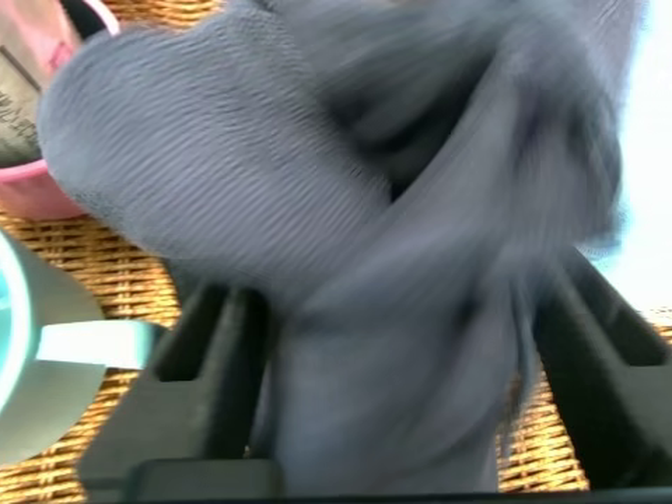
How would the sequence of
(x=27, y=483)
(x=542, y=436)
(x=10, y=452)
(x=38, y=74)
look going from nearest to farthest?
(x=10, y=452) → (x=38, y=74) → (x=27, y=483) → (x=542, y=436)

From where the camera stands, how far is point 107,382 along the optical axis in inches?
7.29

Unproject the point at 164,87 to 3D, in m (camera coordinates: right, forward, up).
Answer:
(-0.031, 0.084, 0.030)

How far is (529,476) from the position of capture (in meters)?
0.191

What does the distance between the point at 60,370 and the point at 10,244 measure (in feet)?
0.127

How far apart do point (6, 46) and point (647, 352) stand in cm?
18.1

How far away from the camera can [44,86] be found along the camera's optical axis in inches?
5.97

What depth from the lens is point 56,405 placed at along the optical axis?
0.142 meters

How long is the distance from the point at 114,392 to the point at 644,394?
0.183 m

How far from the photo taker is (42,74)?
0.492 feet

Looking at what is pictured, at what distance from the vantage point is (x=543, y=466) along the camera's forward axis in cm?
19.3

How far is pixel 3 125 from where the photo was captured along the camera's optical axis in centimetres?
14.8

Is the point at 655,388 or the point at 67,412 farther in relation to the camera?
the point at 67,412

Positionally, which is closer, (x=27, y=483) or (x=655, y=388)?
(x=655, y=388)

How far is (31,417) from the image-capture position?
125 millimetres

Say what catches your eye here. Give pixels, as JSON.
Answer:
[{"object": "grey cloth", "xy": [332, 182]}]

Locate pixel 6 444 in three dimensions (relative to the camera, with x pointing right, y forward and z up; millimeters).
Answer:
(-84, 118, -49)
